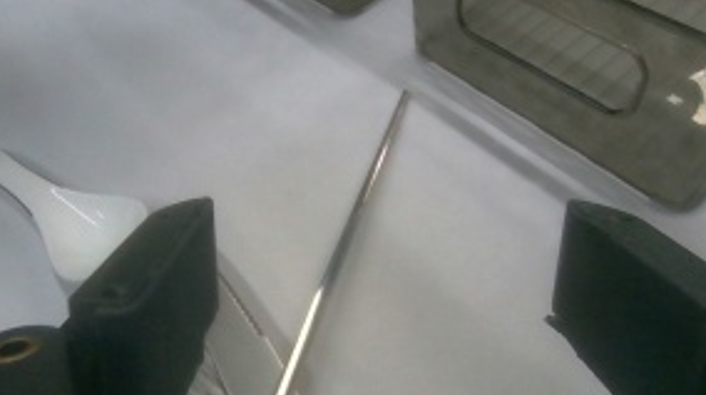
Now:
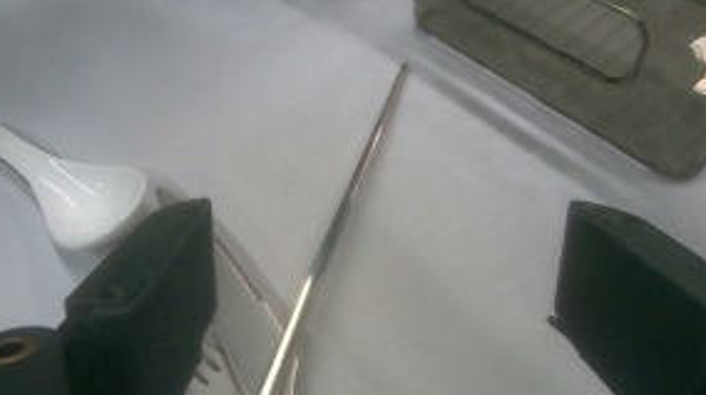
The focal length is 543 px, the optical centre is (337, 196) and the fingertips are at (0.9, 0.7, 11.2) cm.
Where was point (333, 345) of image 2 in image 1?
[334, 381]
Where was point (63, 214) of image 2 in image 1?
[64, 245]
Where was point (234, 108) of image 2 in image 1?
[236, 134]
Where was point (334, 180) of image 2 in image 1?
[336, 209]
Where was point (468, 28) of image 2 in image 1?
[468, 54]
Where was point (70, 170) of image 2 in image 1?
[72, 199]
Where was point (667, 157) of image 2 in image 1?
[669, 187]
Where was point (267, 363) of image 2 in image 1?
out of view
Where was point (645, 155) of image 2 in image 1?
[646, 185]
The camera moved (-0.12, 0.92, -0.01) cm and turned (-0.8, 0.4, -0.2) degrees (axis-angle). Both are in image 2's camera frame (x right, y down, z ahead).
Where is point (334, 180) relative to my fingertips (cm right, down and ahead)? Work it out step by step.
Same point in image 1: (336, 209)
Lens distortion: small
Without the rotation = (336, 209) rotated by (0.8, -0.4, 0.2) degrees = (332, 201)
Shift in y = 201 - 180 = 21 px
Pixels from centre = 201 - 196 = 5 px
Depth = (focal length * move down - pixels from centre * move ahead) / shift = (543 * 0.92 - 5 * (-0.01)) / 21 = (499.56 - (-0.05)) / 21 = 499.61 / 21 = 23.8 cm
Right of the camera = (x - centre x) * depth / focal length = (334 - 337) * 23.8 / 543 = -0.1 cm
Down from the camera = (y - centre y) * depth / focal length = (180 - 196) * 23.8 / 543 = -0.7 cm
From the fingertips = (right, down, depth) - fingertips = (-0.1, -0.7, 23.8) - (0.9, 0.7, 11.2) = (-1.0, -1.4, 12.6) cm
Between the fingers? no
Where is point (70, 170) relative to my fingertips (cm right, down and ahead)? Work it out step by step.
Same point in image 1: (72, 199)
Lens distortion: small
Without the rotation = (72, 199) rotated by (0.8, -0.4, 0.2) degrees = (67, 190)
Shift in y = 190 - 170 = 20 px
Pixels from centre = 190 - 196 = -6 px
Depth = (focal length * move down - pixels from centre * move ahead) / shift = (543 * 0.92 - (-6) * (-0.01)) / 20 = (499.56 - 0.06) / 20 = 499.5 / 20 = 25.0 cm
Right of the camera = (x - centre x) * depth / focal length = (70 - 337) * 25.0 / 543 = -12.3 cm
Down from the camera = (y - centre y) * depth / focal length = (170 - 196) * 25.0 / 543 = -1.2 cm
From the fingertips = (right, down, depth) - fingertips = (-12.3, -1.2, 25.0) - (0.9, 0.7, 11.2) = (-13.2, -1.9, 13.8) cm
Between the fingers? no
